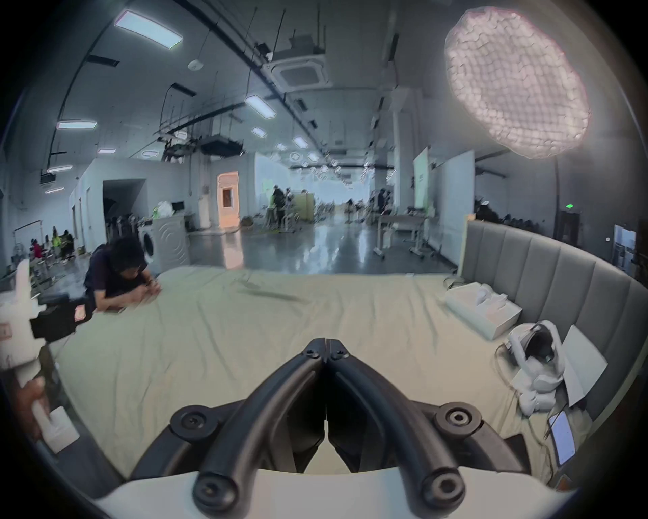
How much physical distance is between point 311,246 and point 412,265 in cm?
205.8

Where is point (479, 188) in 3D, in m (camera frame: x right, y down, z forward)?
(5.498, -2.525, 5.002)

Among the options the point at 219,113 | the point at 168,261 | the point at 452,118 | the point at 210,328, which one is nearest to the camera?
the point at 210,328

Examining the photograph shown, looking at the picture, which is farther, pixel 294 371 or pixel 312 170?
pixel 312 170

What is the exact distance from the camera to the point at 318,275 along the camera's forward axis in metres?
1.06

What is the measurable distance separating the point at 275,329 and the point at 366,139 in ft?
26.51

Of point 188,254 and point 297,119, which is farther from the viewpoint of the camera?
point 297,119

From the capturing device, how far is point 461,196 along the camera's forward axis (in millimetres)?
2341

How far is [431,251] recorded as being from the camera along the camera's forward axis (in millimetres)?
3494

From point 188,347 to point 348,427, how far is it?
1.984 feet

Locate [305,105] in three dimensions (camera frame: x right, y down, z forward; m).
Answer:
(-0.647, -5.509, 5.452)

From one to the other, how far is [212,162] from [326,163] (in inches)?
187.71

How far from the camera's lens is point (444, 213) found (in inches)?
120.02

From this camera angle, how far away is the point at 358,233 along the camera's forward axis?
5231 mm

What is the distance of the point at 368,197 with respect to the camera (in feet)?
22.39

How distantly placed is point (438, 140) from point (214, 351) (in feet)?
24.07

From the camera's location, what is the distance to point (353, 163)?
22.766ft

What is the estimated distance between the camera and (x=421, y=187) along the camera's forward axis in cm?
364.4

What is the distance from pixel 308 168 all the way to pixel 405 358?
742.2 centimetres

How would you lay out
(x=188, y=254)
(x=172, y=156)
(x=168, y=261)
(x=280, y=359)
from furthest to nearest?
1. (x=172, y=156)
2. (x=188, y=254)
3. (x=168, y=261)
4. (x=280, y=359)

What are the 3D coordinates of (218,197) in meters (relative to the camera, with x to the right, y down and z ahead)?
(-4.267, -2.518, 6.785)

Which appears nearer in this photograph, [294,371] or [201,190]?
[294,371]

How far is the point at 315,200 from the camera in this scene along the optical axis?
272.94 inches
